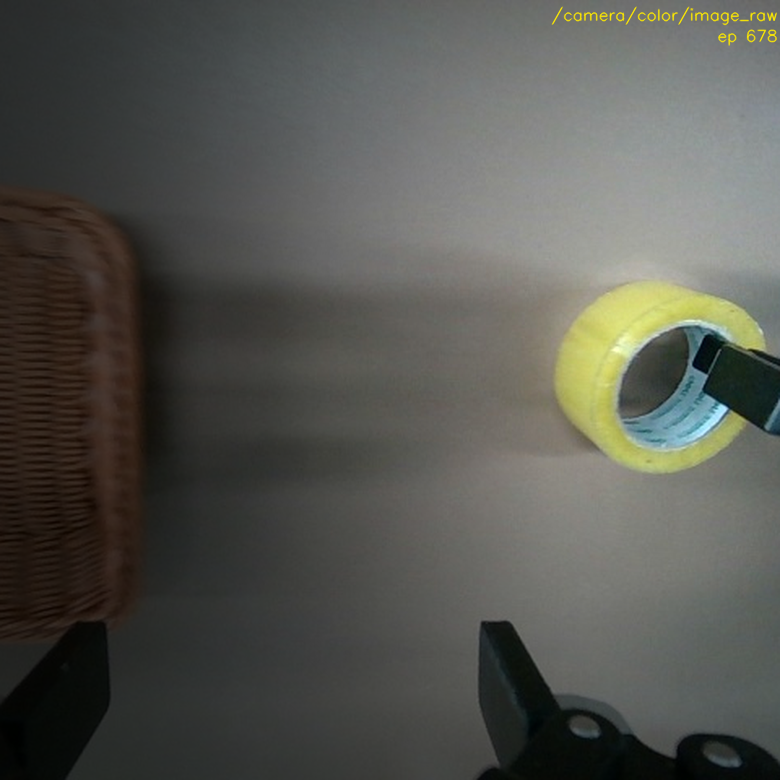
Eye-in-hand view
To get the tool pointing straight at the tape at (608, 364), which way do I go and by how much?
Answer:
16.5 cm right and 6.3 cm up should do it.
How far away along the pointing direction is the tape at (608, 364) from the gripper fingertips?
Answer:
Roughly 19.8 cm ahead of the tips.
